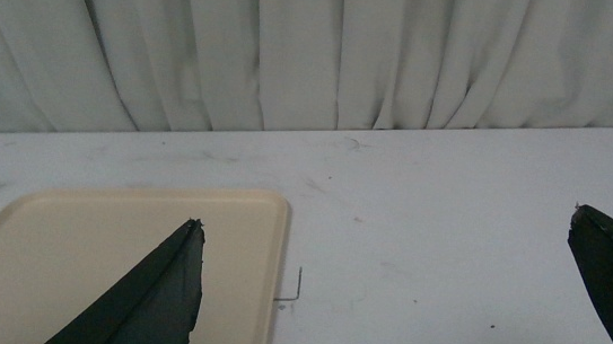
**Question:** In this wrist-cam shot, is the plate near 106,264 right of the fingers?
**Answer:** No

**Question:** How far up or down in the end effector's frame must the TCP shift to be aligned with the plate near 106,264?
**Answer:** Go 26 cm down.

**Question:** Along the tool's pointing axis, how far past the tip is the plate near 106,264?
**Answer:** Close to 23 cm.

